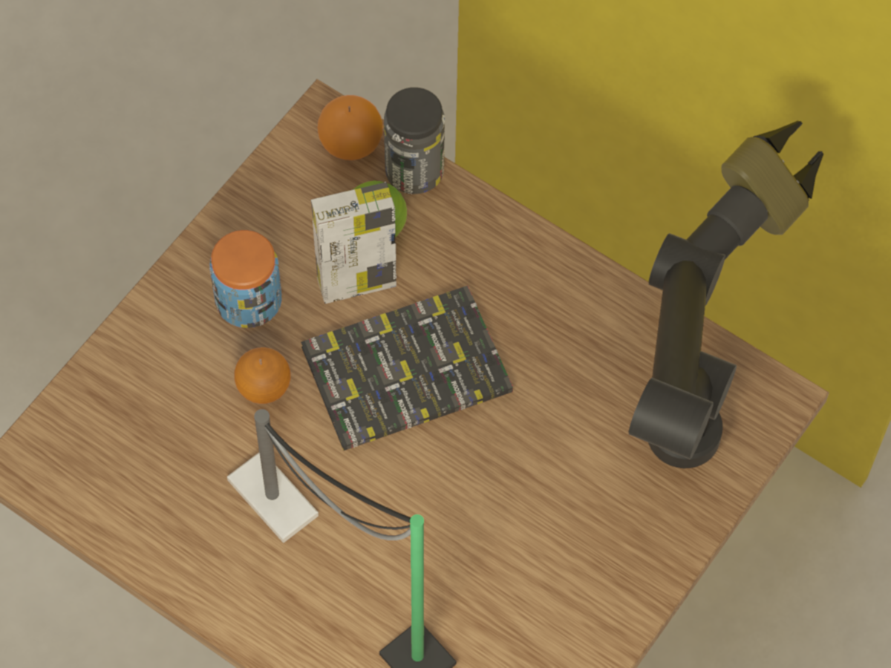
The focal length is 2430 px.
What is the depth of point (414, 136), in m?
2.927
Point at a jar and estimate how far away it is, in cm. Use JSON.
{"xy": [414, 140], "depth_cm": 293.7}
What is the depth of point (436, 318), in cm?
295.3
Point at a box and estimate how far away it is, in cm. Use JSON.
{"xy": [355, 242], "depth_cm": 286.3}
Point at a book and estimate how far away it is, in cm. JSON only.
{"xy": [406, 367], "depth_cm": 292.2}
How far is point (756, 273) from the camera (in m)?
3.528
